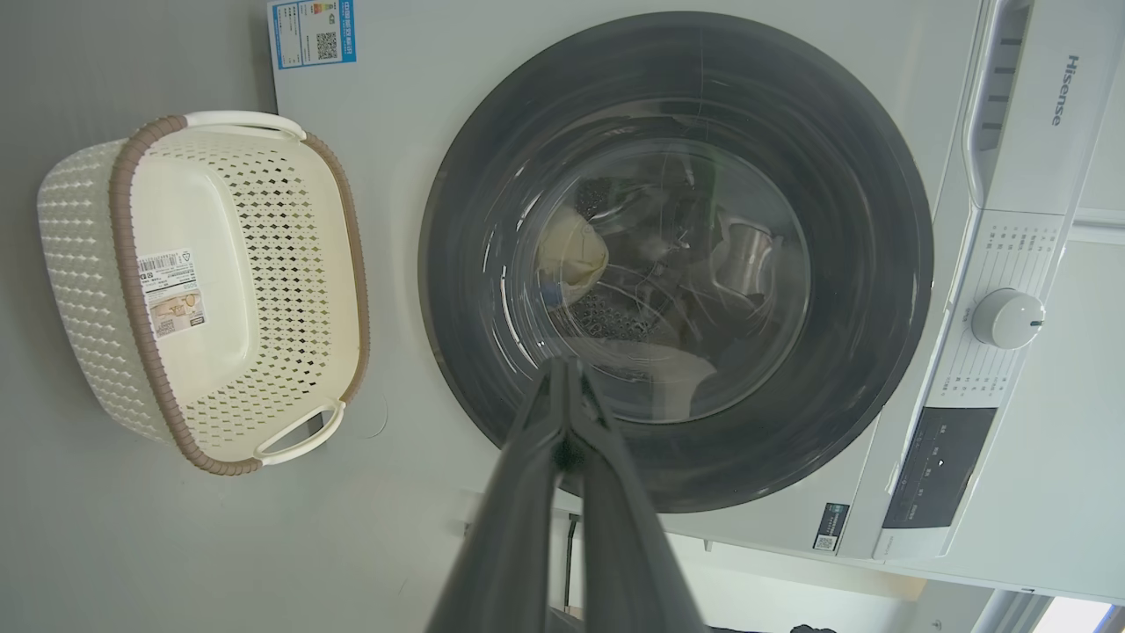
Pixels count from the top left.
Along the horizontal axis of the image, is the clothes seen at (571, 254) left or right of the control dial?

Left

Is the clothes seen at (571, 254) too wide for a 160 millimetres grip?

No

